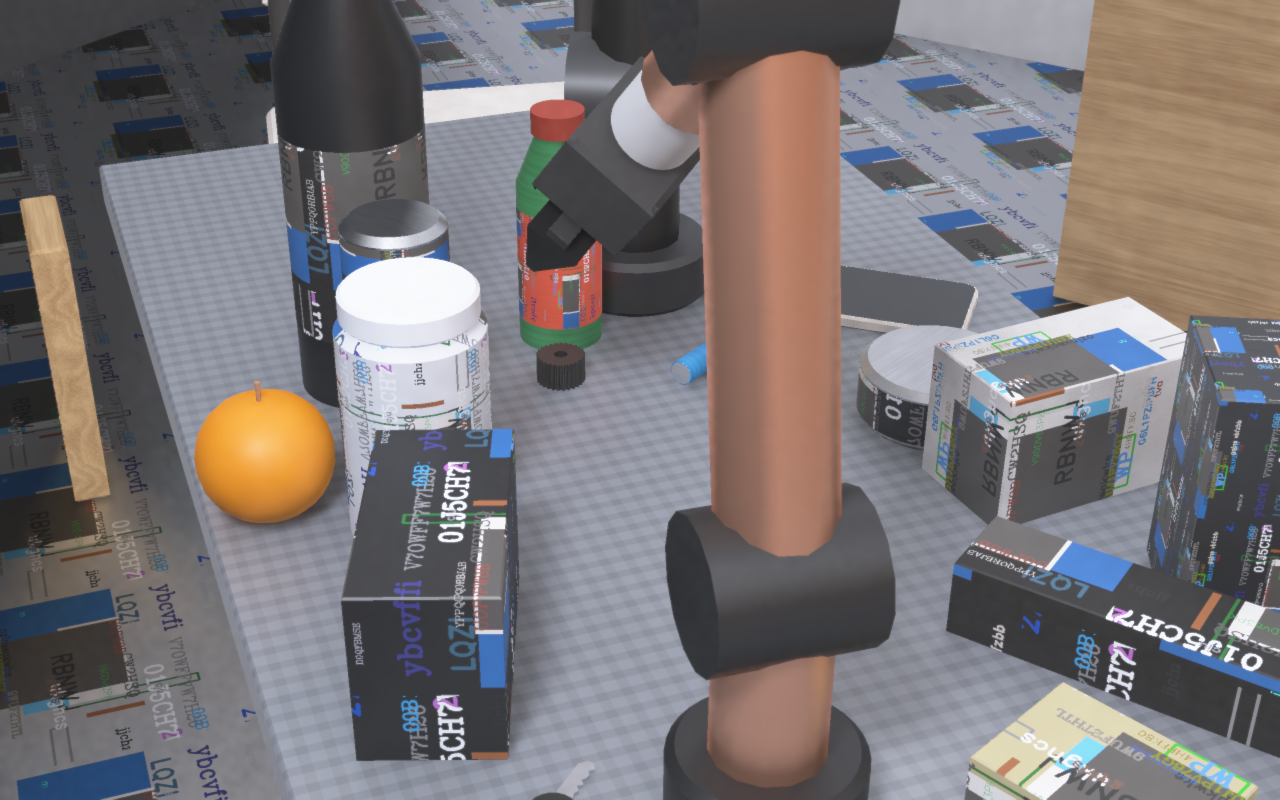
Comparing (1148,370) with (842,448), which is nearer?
(1148,370)

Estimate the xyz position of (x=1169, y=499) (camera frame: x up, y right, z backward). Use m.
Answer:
(-0.046, 0.242, -0.808)

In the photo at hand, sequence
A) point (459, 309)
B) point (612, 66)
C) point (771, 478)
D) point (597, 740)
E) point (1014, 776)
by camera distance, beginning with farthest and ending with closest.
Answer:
1. point (612, 66)
2. point (459, 309)
3. point (597, 740)
4. point (1014, 776)
5. point (771, 478)

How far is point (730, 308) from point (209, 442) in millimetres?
349

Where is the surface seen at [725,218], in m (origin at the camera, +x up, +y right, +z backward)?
(0.059, 0.028, -0.574)

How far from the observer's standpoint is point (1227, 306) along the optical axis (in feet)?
8.66

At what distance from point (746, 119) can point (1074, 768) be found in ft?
0.96

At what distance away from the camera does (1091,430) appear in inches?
33.93

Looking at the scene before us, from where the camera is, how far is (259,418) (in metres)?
0.84

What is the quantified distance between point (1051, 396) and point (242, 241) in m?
0.56

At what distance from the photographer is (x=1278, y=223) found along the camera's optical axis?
254.4 centimetres

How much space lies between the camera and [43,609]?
2.08 meters

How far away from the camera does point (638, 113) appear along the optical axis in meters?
0.78

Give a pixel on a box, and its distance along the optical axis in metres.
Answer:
(434, 597), 0.679 metres

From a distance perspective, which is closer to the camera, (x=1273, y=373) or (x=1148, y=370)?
(x=1273, y=373)

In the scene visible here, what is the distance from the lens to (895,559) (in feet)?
2.77

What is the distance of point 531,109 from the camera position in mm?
969

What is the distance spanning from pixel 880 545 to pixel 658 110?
24.0cm
